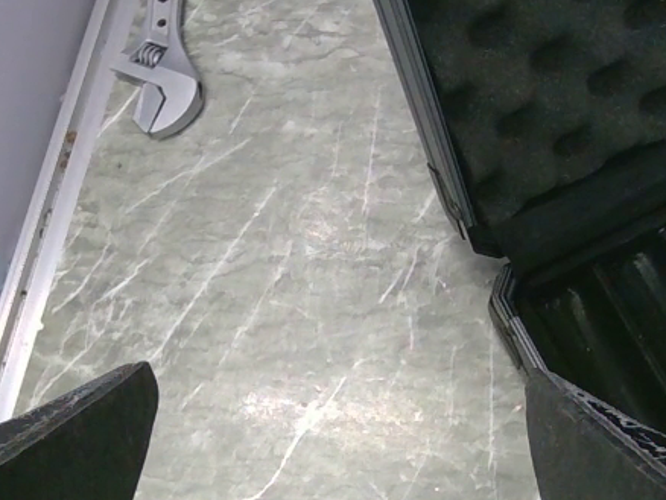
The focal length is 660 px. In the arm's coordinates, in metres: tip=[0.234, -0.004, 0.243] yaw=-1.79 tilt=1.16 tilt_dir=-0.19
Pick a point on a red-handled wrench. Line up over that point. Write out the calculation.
Red-handled wrench: at (160, 66)
Where the gripper would land: (385, 446)
Gap right in the picture ≈ -0.152 m
Gap up in the picture ≈ 0.251 m
Picture right, in the arm's axes = (cos(yaw), sin(yaw)) = (cos(-1.79), sin(-1.79)) = (-0.217, -0.976)
Picture up, in the arm's axes = (-sin(yaw), cos(yaw)) = (0.976, -0.217)
Move = gap right × picture right + gap up × picture up = -0.152 × (-0.217, -0.976) + 0.251 × (0.976, -0.217) = (0.278, 0.094) m
Goal = tip + move = (0.234, -0.004) + (0.278, 0.094) = (0.512, 0.090) m
Distance to move = √(0.278² + 0.094²) = 0.293 m
Lined up before the move (within 0.02 m)? 0.293 ≥ 0.02, so no
